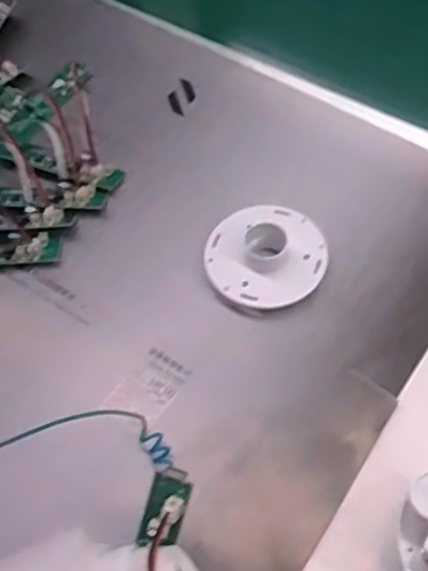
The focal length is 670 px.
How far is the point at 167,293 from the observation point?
1.284 feet

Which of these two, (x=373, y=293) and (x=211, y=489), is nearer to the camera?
(x=211, y=489)

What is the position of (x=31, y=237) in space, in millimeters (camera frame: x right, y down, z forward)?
(-105, -28, 409)

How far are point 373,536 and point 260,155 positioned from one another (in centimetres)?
25.3

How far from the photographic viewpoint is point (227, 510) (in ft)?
1.06

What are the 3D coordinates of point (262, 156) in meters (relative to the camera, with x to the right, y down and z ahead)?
(0.034, -0.087, 0.450)

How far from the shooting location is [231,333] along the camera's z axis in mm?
375

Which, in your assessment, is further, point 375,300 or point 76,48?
point 76,48

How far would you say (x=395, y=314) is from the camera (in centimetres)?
37.1

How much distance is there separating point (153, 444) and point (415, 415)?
5.37 inches

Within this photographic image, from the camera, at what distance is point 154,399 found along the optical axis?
36.1cm

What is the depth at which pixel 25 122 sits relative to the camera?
18.61 inches

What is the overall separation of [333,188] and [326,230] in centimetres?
4.2

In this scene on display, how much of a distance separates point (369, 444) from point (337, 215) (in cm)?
15.1

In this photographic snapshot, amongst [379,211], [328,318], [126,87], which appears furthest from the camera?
[126,87]

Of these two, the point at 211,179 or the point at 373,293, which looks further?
the point at 211,179

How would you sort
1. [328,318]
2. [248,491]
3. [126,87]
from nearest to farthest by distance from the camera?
[248,491] < [328,318] < [126,87]

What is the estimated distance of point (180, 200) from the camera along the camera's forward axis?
42.5 centimetres

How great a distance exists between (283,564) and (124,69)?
359mm

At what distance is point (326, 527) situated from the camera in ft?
1.03

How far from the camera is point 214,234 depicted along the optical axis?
1.315ft

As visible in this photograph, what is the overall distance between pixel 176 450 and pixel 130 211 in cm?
16.1

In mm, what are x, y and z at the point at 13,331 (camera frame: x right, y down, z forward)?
(-111, 26, 395)
